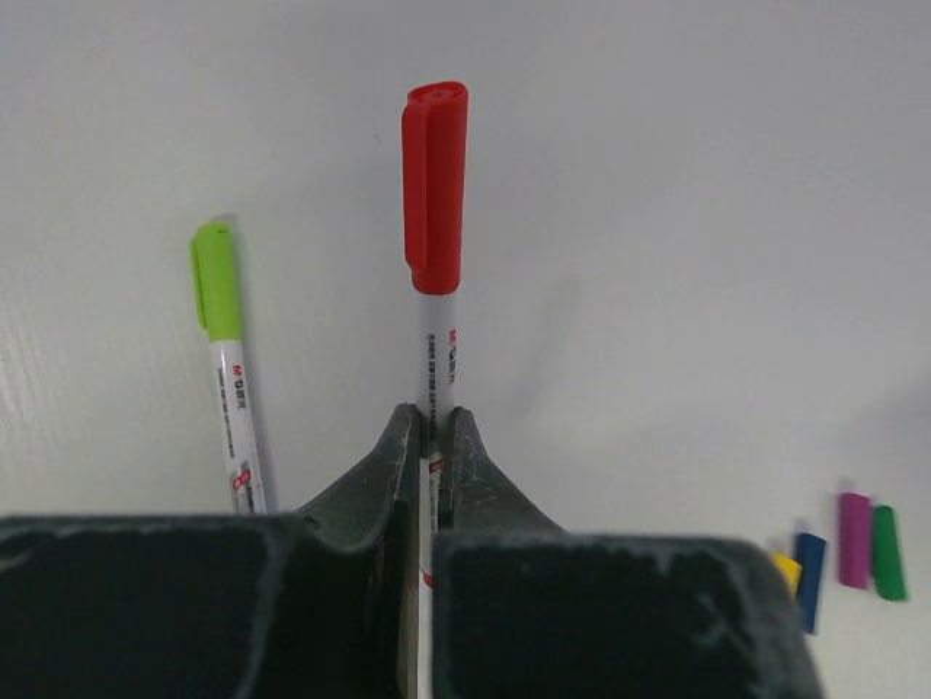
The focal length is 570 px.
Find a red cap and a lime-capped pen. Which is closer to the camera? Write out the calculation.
Red cap: pixel (434, 115), depth ≈ 10.4 cm
Lime-capped pen: pixel (211, 246), depth ≈ 19.9 cm
Compare the depths: 10.4 < 19.9
Answer: red cap
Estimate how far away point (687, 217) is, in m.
0.262
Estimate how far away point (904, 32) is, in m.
0.318
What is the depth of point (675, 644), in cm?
3.0
